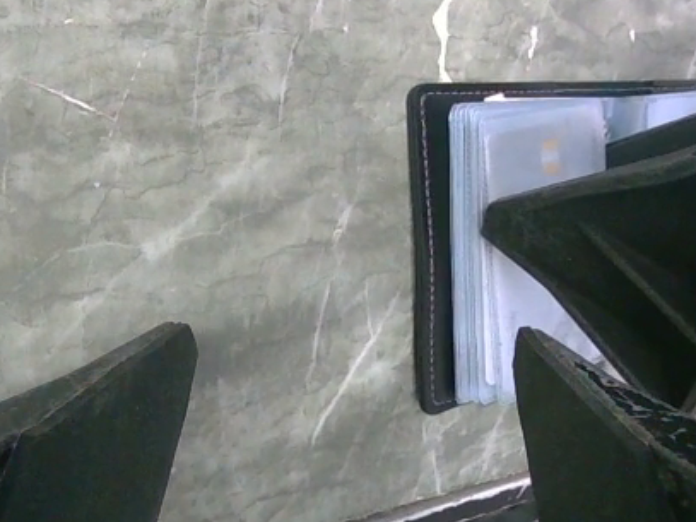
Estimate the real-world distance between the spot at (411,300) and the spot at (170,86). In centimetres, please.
9.6 cm
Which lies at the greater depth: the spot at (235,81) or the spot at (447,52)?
The spot at (447,52)
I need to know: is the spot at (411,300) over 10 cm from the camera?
Yes
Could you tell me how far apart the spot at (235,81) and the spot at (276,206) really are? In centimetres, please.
3.4 cm
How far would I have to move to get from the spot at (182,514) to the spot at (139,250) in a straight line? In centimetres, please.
7.6 cm
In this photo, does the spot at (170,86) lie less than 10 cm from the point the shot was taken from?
No
